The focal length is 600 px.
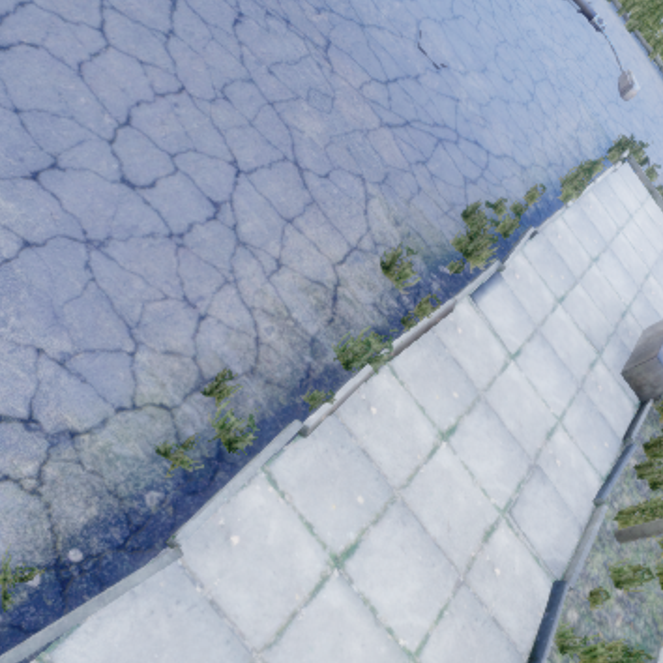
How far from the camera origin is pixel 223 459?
4.51 metres

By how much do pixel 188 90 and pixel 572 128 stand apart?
30.7 ft

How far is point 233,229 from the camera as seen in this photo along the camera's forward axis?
19.1 ft

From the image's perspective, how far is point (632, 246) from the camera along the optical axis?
11978mm

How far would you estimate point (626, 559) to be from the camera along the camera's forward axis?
6.52 meters

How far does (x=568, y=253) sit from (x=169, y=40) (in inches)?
265

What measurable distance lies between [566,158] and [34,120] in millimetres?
9882

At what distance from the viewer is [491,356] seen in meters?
7.32

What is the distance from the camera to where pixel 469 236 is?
8230mm

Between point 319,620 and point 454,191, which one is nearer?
point 319,620

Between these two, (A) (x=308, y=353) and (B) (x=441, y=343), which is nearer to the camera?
(A) (x=308, y=353)

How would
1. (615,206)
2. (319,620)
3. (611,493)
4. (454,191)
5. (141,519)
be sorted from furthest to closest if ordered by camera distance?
(615,206) → (454,191) → (611,493) → (319,620) → (141,519)

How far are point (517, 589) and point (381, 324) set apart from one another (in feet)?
9.88

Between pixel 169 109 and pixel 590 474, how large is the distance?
20.8 feet

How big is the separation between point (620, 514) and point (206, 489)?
550 cm

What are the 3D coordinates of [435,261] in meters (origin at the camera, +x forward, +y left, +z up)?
(7.60, -1.29, 0.81)

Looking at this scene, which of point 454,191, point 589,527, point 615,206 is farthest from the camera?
point 615,206

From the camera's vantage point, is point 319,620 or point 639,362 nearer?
point 319,620

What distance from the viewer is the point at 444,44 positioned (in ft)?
36.1

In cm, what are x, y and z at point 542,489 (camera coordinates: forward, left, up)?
(655, -238, -181)

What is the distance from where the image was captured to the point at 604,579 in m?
6.49

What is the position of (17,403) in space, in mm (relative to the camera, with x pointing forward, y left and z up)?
(3873, 2033, -489)

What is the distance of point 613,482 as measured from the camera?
731 cm
